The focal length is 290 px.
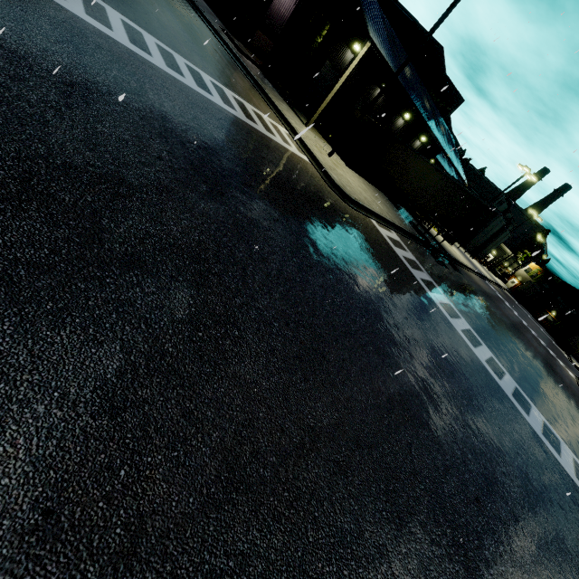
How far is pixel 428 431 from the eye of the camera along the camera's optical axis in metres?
5.38

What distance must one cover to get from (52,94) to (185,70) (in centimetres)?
714

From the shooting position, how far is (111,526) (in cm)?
197

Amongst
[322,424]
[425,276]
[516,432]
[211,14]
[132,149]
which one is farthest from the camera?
[211,14]

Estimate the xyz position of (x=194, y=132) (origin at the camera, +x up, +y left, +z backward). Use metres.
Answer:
(3.85, 2.34, -7.10)

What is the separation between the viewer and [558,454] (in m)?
9.88

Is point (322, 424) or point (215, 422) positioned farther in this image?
point (322, 424)

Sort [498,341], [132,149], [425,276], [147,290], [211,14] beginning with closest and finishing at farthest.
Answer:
[147,290], [132,149], [425,276], [498,341], [211,14]

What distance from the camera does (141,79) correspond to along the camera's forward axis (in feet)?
23.2

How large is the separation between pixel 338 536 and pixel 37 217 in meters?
4.56

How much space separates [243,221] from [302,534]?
196 inches

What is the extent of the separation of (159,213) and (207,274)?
3.95 feet

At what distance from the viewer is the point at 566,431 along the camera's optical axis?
1291cm

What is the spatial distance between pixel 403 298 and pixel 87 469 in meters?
9.28

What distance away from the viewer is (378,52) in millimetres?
16266

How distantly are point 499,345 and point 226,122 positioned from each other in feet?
56.1

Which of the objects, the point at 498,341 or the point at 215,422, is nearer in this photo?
the point at 215,422

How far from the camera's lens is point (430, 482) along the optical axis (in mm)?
4477

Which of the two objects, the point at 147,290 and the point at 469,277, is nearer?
the point at 147,290

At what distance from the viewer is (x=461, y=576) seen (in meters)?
3.70

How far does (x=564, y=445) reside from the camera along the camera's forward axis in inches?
441

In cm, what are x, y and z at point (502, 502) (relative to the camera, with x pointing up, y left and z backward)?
(-405, -405, -550)

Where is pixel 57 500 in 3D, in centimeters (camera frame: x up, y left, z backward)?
(-138, 151, -189)
